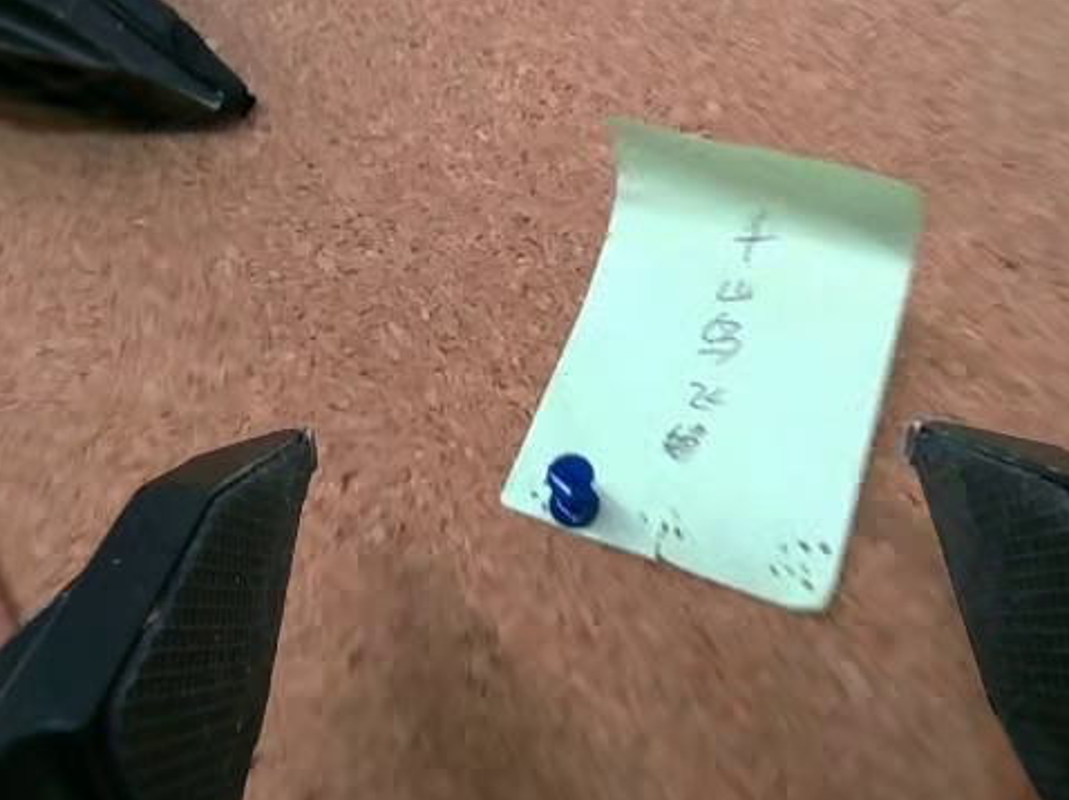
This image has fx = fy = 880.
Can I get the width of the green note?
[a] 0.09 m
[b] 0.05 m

b

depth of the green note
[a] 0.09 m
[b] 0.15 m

b

